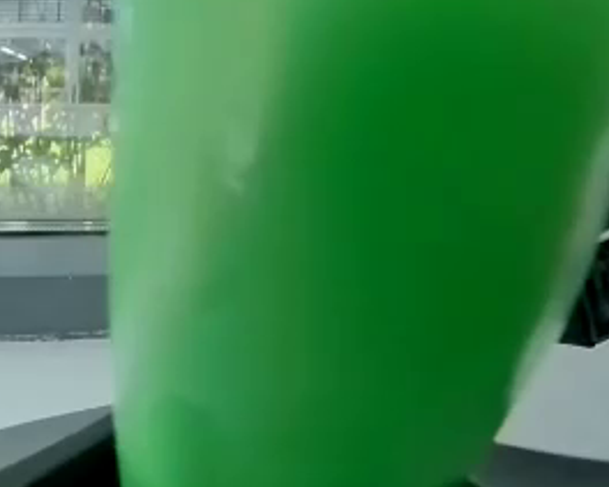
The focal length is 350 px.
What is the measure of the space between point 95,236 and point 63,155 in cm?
12.0

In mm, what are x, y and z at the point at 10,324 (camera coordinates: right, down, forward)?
(-207, 61, 190)

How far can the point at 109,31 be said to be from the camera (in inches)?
10.93

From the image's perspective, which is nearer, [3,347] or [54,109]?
[3,347]

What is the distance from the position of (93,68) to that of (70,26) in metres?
0.049

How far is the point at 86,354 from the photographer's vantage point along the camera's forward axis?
20.9 cm

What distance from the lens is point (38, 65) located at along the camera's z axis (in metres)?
0.259

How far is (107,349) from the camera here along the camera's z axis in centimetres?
21.9

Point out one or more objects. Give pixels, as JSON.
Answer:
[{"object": "cleaner bottle", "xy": [386, 111]}]

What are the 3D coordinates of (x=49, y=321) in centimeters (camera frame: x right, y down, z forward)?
(-18.0, 5.9, 20.4)

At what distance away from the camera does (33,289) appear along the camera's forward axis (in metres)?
0.196

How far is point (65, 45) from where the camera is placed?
10.39 inches

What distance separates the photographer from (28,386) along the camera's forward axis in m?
0.168

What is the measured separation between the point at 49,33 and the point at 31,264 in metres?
0.237

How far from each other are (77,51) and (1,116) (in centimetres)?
10.7

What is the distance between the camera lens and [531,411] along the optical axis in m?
0.267
